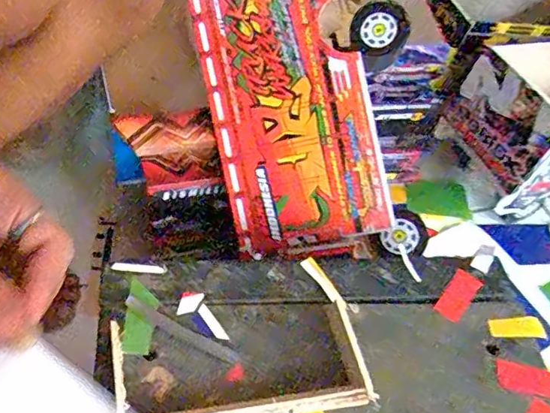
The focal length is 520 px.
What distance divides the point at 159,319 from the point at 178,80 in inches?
9.41

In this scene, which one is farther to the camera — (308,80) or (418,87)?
(418,87)

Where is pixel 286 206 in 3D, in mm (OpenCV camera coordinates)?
(8, 0, 468)

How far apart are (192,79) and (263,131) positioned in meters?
0.080

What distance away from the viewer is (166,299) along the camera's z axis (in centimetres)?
33.1

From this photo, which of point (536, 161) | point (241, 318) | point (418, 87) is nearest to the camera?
point (241, 318)

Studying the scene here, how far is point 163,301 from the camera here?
33.0 centimetres

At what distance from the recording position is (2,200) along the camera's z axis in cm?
22.4

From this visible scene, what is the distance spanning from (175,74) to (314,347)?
0.902ft

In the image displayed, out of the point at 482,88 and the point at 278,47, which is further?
the point at 482,88

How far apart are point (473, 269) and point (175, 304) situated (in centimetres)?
21.0

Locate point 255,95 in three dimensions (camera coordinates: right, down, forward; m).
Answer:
(-0.019, -0.097, 0.462)

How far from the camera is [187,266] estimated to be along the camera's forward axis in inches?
13.68

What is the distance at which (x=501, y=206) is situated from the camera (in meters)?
0.606

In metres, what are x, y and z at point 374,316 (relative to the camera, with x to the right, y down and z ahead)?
(0.063, 0.072, 0.353)

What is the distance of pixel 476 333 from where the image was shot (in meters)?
0.355

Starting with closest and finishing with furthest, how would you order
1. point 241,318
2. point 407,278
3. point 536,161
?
1. point 241,318
2. point 407,278
3. point 536,161

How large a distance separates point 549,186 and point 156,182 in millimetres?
423

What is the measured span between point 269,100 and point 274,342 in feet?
0.733

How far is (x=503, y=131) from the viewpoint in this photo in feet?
1.905

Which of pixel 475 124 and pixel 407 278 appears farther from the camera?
pixel 475 124

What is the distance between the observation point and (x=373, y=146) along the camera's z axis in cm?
45.2

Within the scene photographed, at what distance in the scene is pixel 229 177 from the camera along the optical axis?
1.551 feet
